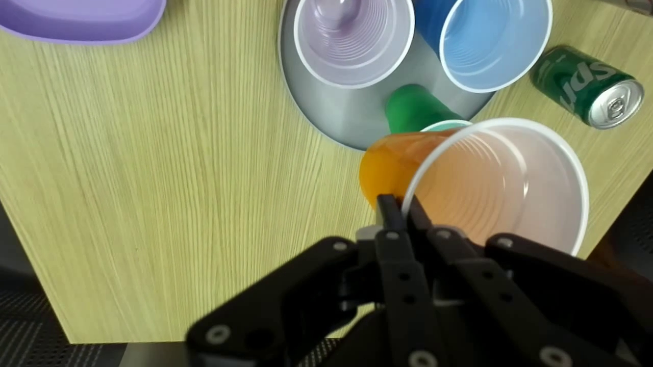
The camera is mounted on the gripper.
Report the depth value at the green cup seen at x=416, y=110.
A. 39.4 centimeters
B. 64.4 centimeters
A. 39.4 centimeters
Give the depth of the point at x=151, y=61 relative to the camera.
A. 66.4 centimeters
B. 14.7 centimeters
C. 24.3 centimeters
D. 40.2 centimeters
D. 40.2 centimeters
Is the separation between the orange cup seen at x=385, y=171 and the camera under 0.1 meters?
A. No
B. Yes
A. No
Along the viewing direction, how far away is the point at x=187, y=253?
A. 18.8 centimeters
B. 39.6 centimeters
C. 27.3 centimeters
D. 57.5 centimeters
D. 57.5 centimeters
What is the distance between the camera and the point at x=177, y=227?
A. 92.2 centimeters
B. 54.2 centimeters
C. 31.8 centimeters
B. 54.2 centimeters
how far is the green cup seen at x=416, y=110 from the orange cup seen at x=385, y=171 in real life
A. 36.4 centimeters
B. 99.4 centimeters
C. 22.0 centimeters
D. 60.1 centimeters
C. 22.0 centimeters
